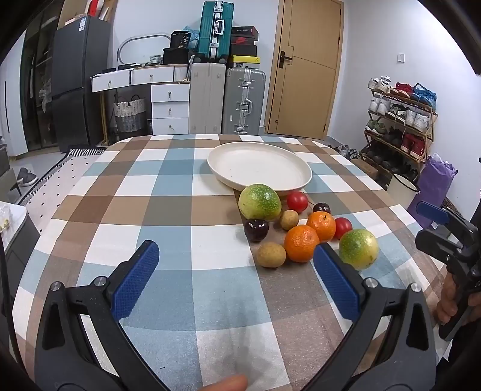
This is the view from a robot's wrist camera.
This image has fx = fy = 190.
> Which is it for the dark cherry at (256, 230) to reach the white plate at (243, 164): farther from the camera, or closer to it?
Farther
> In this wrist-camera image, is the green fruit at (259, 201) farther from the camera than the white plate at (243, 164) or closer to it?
Closer
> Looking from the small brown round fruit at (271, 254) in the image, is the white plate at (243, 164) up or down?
Up
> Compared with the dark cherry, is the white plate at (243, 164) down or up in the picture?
Up
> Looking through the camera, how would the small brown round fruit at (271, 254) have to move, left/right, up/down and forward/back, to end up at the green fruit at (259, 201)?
0.3 in left, then 1.9 in up, then 1.7 in forward
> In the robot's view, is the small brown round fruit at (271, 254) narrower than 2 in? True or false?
True
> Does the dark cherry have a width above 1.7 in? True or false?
False
